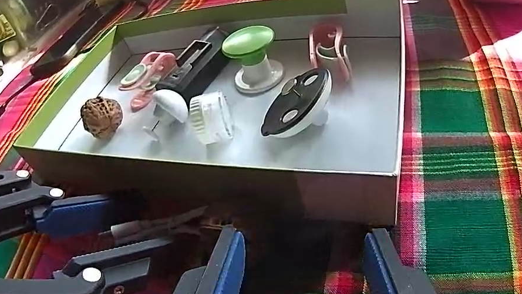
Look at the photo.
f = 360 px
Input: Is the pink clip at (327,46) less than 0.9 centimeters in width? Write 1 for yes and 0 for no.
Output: 0
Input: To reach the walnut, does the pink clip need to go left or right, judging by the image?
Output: left
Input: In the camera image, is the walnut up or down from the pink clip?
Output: down
